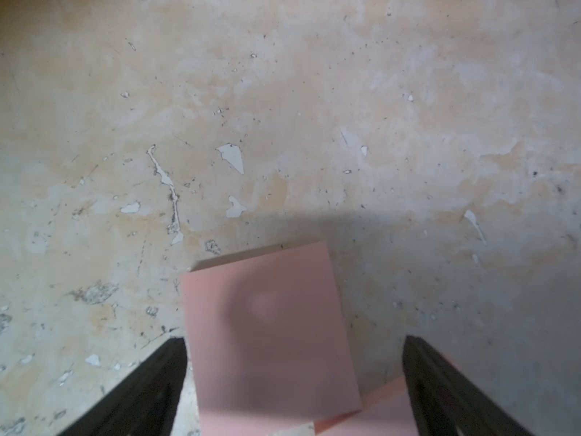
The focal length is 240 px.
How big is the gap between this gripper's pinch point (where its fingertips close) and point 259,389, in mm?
35

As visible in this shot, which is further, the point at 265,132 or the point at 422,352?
the point at 265,132

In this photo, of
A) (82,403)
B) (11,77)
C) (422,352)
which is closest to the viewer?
(422,352)

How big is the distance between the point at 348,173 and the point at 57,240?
0.546 feet

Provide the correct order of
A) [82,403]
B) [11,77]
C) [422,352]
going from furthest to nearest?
[11,77] → [82,403] → [422,352]

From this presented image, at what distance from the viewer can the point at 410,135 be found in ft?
0.473

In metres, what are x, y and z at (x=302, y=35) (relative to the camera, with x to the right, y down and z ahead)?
(0.007, -0.107, 0.151)

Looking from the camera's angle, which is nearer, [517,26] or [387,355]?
[387,355]

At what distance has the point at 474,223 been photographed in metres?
0.139

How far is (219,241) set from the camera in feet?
0.441

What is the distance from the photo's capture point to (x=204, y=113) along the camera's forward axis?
0.470ft

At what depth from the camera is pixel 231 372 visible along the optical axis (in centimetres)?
11.5

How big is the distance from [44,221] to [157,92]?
0.093m

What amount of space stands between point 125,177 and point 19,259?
0.226 feet

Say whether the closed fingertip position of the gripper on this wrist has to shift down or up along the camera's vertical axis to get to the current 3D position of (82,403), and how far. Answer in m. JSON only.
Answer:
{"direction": "down", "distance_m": 0.039}

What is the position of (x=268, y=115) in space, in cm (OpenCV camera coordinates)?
(-1.3, -5.7, 14.4)

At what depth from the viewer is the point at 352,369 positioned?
118mm

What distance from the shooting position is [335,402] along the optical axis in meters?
0.116

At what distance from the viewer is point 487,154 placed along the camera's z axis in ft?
0.472

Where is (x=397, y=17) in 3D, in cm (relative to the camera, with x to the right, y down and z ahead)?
(6.8, -11.9, 15.4)

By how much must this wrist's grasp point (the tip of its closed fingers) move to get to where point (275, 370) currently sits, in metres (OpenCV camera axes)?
(-0.007, 0.018, 0.020)

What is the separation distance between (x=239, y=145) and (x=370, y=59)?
0.095 metres

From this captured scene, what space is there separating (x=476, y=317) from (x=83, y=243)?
0.217m

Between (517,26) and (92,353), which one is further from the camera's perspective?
(517,26)

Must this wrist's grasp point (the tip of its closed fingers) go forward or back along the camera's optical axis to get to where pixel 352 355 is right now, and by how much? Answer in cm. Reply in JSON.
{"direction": "forward", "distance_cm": 3.3}

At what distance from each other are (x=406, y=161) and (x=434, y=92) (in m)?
0.045

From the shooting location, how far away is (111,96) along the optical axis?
0.470 ft
